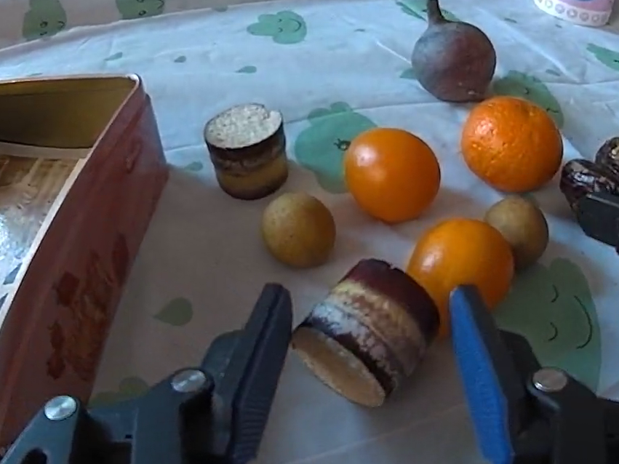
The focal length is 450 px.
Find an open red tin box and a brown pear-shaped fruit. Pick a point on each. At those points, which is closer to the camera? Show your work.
Open red tin box: pixel (92, 268), depth: about 12.1 cm
Brown pear-shaped fruit: pixel (454, 56), depth: about 22.4 cm
Depths: 12.1 < 22.4
Closer: open red tin box
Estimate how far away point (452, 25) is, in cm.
22.8
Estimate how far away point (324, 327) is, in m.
0.108
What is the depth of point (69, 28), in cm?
29.5
